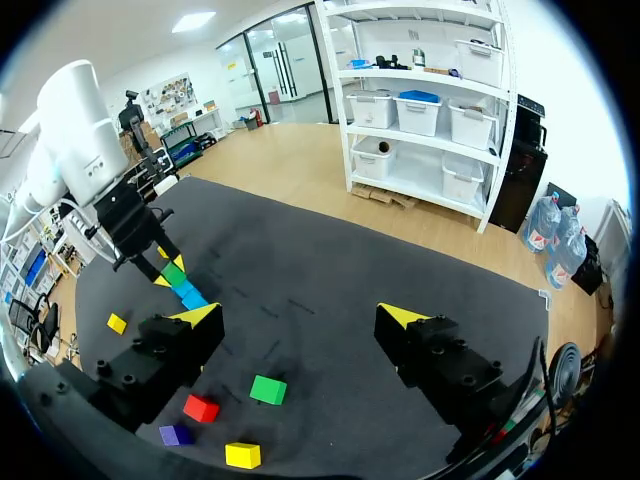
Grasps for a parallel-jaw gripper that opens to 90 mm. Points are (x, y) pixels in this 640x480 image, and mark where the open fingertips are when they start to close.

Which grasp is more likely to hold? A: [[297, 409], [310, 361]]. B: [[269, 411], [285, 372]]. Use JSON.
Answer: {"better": "B", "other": "misses"}

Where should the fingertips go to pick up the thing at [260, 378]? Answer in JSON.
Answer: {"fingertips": [[262, 412], [280, 368]]}

